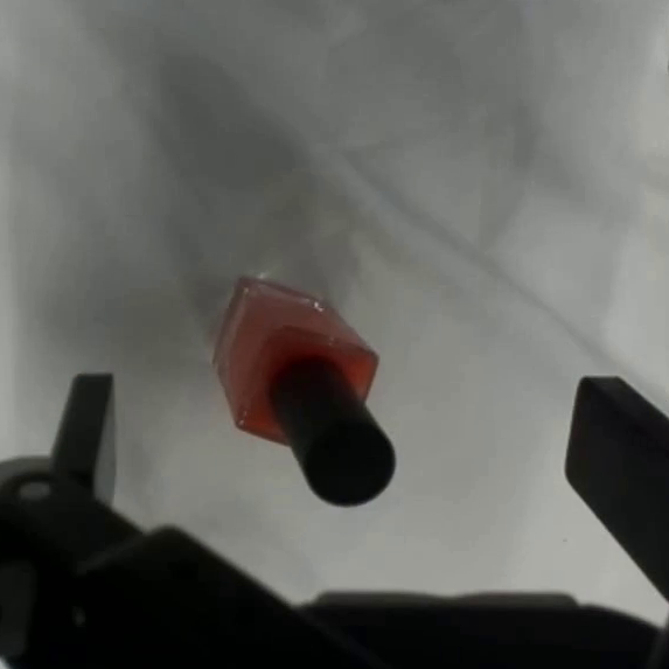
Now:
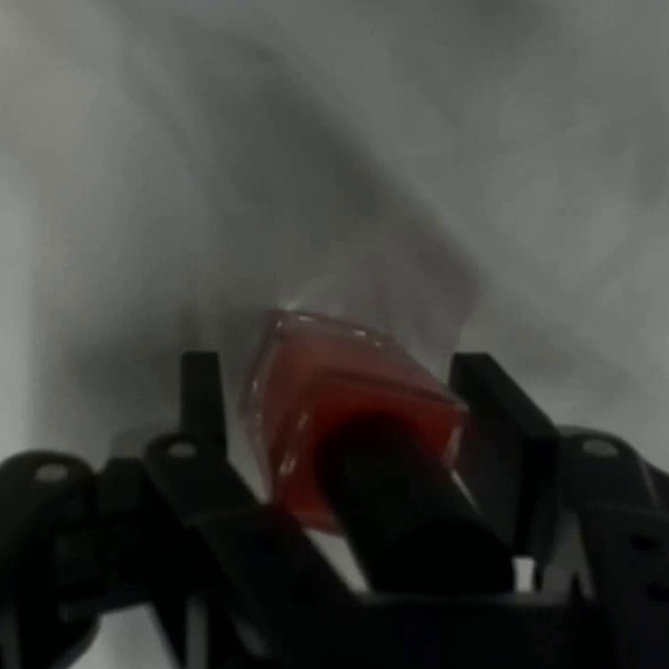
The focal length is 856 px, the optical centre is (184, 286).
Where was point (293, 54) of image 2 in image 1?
[246, 75]
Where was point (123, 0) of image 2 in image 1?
[114, 41]
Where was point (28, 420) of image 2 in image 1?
[57, 367]
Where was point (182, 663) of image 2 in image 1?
on the gripper
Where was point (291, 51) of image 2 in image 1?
[244, 73]
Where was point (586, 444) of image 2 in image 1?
on the gripper
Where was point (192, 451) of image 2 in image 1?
on the gripper
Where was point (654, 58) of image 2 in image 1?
[519, 65]
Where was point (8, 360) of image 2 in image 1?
[39, 321]
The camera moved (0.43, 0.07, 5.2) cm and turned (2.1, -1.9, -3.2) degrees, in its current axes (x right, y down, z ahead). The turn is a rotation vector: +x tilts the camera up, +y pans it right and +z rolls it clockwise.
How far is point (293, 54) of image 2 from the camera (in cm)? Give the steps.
Same point in image 1: (246, 75)
Lens distortion: small
With the camera's turn undone = (246, 75) rotated by (-2.1, 1.9, 3.2) degrees = (285, 112)
Disparity in y = 112 - 54 = 58 px
Pixels from centre = 112 - 286 = -174 px
Depth = (focal length * move down - pixels from centre * move ahead) / disparity = (856 * 0.07 - (-174) * 5.2) / 58 = (59.92 - (-904.8)) / 58 = 964.72 / 58 = 16.6 cm
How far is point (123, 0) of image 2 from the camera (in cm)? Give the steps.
Same point in image 1: (114, 41)
Lens distortion: small
With the camera's turn undone = (114, 41) rotated by (-2.1, 1.9, 3.2) degrees = (156, 72)
Disparity in y = 72 - 0 = 72 px
Pixels from centre = 72 - 286 = -214 px
Depth = (focal length * move down - pixels from centre * move ahead) / disparity = (856 * 0.07 - (-214) * 5.2) / 72 = (59.92 - (-1112.8)) / 72 = 1172.72 / 72 = 16.3 cm
